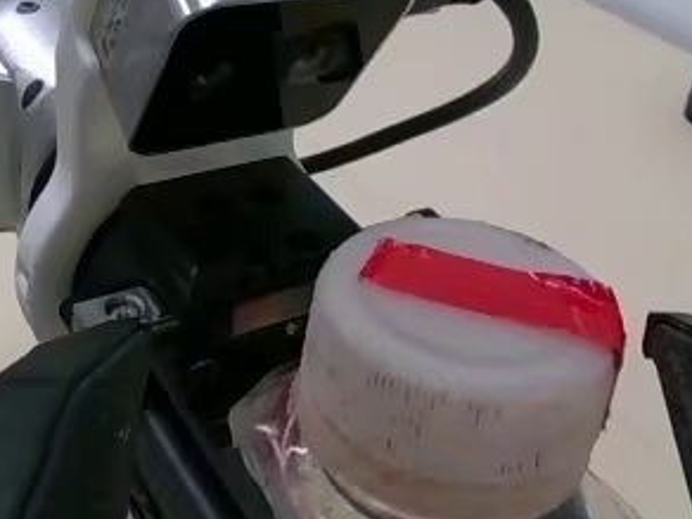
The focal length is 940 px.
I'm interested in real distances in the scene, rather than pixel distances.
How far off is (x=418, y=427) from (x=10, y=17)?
17.2 cm

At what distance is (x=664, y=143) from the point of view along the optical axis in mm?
617

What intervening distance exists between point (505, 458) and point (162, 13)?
0.078m

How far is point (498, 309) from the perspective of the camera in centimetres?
11.5

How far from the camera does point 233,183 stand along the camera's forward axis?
0.188 m

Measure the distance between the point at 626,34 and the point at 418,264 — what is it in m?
0.741

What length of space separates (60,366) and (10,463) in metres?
0.014

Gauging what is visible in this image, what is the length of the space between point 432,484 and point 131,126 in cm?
7.9

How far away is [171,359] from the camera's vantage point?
0.159 meters

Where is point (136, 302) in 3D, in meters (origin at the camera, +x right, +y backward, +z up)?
(-0.039, -0.172, -0.008)

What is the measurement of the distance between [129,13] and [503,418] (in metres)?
0.084

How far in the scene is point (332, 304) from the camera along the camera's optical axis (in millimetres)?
116

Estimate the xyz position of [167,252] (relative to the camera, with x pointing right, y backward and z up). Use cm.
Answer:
(-3.3, -17.0, 0.1)

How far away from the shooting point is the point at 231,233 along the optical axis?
0.573 feet

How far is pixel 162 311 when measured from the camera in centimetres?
16.5

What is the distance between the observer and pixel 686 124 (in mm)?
648

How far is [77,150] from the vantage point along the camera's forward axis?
17.5cm

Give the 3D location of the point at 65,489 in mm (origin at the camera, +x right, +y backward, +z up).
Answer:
(-21, -70, -18)
